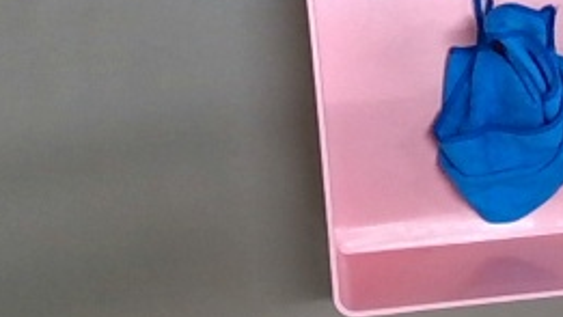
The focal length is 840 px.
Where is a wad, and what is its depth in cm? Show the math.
Location: (512, 123)
Edge pixels: (492, 223), (535, 7)
Span in the image = sqrt((535 - 492)**2 + (223 - 7)**2) = 220 px
Physical span ~ 16.1 cm
Depth = focal length * physical span / span in the image = 840 * 16.1 / 220 = 61.5 cm
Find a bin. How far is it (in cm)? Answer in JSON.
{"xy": [561, 266], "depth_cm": 59.2}
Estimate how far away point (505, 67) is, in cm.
59.6
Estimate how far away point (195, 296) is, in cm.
65.0
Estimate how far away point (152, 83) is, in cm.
61.9
